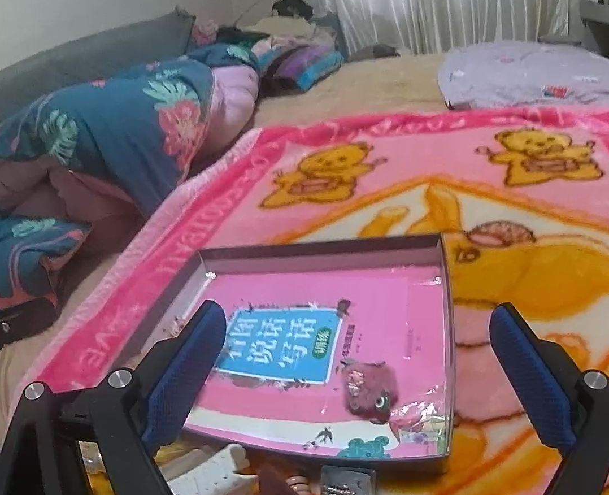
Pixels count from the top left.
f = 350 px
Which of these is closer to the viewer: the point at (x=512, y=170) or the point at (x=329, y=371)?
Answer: the point at (x=329, y=371)
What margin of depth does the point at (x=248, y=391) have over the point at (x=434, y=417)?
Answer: 69 millimetres
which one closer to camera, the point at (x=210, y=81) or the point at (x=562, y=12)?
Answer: the point at (x=210, y=81)
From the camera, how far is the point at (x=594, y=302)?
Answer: 230 millimetres
